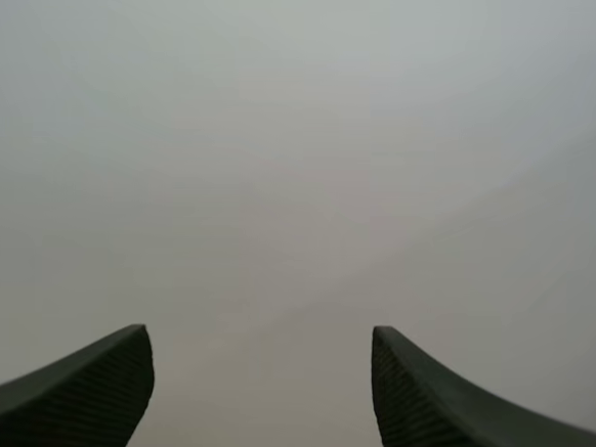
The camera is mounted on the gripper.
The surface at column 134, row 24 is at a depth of 35.4 cm.
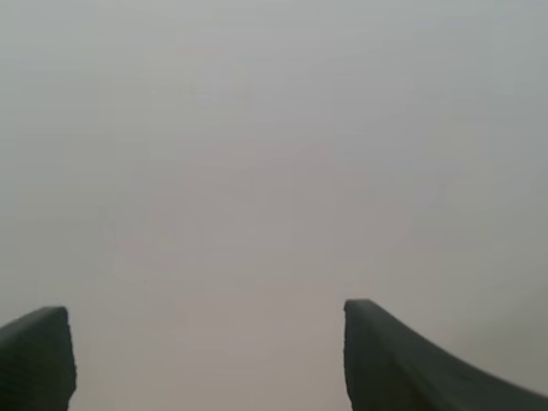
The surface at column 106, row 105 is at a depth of 36.5 cm.
